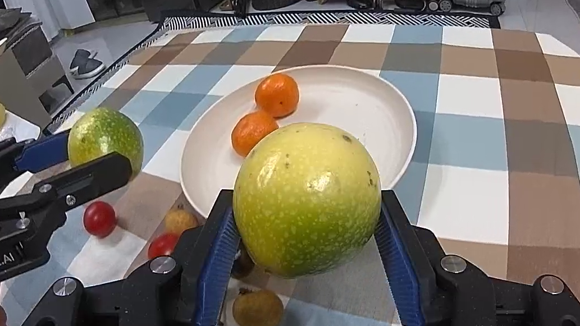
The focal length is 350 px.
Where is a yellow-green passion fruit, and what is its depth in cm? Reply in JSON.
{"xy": [307, 201], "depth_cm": 8.8}
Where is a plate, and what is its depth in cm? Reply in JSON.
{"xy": [347, 108], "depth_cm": 32.2}
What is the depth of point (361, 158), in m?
0.101
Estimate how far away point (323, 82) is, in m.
0.344
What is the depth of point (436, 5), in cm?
145.2
